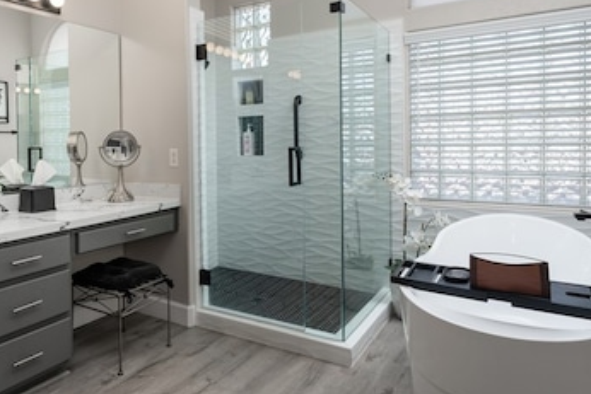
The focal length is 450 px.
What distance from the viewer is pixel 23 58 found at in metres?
2.50

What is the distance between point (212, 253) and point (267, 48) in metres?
1.46

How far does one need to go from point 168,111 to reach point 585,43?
105 inches

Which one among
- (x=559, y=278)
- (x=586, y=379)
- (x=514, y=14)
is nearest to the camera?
(x=586, y=379)

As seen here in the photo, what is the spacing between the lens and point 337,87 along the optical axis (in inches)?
103

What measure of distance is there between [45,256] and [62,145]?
3.12 ft

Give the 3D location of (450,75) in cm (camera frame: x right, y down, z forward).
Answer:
(107, -89, 329)

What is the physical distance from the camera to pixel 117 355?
263 centimetres

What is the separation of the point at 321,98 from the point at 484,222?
1.15 meters

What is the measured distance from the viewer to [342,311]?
2827mm

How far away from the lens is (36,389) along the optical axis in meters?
2.22

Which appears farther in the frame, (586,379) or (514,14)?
(514,14)

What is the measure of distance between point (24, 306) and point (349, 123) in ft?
6.59

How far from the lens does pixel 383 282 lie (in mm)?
3569

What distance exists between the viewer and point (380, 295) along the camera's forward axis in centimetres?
345

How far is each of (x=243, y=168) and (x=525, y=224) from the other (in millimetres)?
1661

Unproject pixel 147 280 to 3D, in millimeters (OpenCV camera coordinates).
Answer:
(-873, 473, 2573)

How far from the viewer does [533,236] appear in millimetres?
2626

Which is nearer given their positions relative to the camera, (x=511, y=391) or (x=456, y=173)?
(x=511, y=391)

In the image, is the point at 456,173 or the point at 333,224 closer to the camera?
the point at 333,224

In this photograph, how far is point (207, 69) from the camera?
2.92 metres

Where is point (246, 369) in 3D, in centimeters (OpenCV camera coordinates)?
(-29, 94, 259)

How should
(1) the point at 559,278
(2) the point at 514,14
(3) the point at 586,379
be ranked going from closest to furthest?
(3) the point at 586,379 → (1) the point at 559,278 → (2) the point at 514,14
